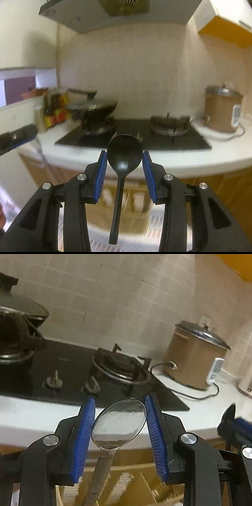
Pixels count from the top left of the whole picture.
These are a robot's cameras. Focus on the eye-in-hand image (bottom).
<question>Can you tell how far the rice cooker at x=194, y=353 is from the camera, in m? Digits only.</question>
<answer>0.803</answer>
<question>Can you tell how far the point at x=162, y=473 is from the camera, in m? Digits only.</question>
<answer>0.076</answer>
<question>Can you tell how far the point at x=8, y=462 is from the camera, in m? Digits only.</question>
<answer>0.068</answer>
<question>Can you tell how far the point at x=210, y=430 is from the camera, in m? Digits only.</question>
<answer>0.585</answer>
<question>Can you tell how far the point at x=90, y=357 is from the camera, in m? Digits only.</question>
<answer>0.755</answer>
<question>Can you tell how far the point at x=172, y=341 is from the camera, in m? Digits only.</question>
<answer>0.893</answer>
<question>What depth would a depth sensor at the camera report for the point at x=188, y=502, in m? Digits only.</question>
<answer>0.057</answer>
